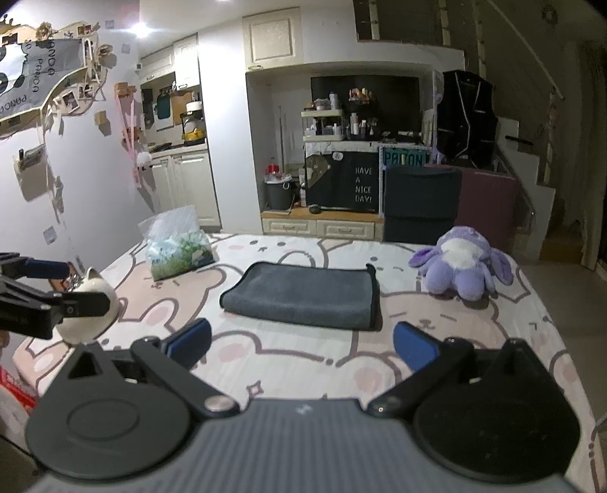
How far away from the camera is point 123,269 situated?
732 mm

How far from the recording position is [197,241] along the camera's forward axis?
700 millimetres

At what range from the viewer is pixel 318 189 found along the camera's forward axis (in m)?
2.358

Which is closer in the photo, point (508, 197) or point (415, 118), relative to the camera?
point (508, 197)

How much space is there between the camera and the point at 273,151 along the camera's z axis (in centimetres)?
255.7

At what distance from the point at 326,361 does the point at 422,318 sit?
205 millimetres

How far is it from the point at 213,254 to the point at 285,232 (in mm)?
1772

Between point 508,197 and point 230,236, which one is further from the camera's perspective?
point 508,197

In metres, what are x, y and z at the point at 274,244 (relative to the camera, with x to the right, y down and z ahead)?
(-0.084, -0.039, 0.808)

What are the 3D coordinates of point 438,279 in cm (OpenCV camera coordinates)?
(27.4, 4.4, 52.7)

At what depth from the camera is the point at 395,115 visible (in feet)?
7.065

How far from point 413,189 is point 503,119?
124.2cm

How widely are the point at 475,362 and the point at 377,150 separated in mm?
2202

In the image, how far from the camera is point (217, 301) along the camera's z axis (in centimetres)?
58.7

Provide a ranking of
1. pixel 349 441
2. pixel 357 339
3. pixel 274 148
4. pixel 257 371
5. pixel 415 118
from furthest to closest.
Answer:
pixel 274 148 > pixel 415 118 > pixel 357 339 > pixel 257 371 > pixel 349 441

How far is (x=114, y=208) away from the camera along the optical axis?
1.063 metres

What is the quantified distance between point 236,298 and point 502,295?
57.7 centimetres

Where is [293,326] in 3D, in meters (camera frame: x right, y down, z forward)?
(-0.019, 0.126, 0.507)

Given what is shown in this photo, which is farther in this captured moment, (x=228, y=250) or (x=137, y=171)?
(x=137, y=171)

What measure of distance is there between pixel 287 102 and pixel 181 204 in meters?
1.483

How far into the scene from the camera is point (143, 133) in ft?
3.737

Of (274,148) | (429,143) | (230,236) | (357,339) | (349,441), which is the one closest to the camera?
(349,441)

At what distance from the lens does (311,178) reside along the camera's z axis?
7.651ft
